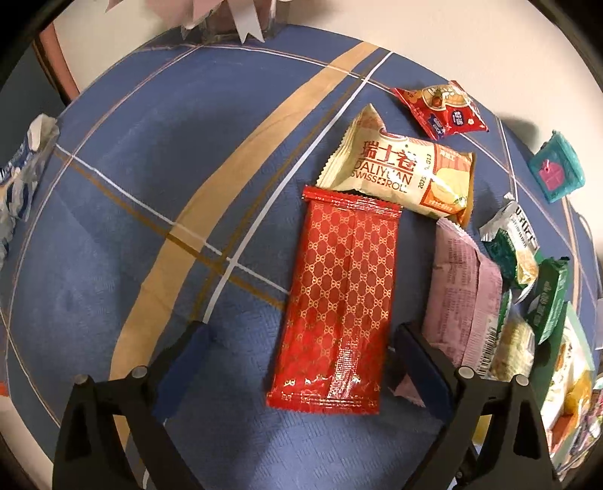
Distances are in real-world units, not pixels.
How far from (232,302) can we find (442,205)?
132mm

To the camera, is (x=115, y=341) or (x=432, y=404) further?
(x=115, y=341)

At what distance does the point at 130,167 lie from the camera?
13.3cm

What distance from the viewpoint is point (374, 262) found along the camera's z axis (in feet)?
0.39

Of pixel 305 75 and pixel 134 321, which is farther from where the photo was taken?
pixel 305 75

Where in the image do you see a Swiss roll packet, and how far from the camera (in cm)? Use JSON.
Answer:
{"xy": [400, 170], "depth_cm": 11.2}

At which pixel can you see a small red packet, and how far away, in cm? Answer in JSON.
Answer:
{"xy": [441, 109], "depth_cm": 14.3}

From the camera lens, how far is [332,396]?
0.10 meters

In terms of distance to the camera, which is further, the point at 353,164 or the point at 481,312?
the point at 353,164

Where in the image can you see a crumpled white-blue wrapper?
(23,170)

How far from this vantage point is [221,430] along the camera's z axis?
0.10 metres

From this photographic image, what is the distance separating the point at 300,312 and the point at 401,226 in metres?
0.08

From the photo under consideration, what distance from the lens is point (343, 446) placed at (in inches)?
3.84

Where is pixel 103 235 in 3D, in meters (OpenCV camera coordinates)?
(-0.137, -0.016, 0.118)

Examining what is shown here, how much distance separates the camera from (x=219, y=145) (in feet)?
0.47

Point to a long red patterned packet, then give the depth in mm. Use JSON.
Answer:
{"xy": [341, 287], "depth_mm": 114}

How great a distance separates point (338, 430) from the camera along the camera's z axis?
101mm

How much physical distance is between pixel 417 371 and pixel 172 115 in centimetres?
24.6

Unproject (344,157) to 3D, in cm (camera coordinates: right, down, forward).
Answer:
(2.6, -6.0, 12.6)

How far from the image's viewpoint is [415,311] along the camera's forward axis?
0.400 ft
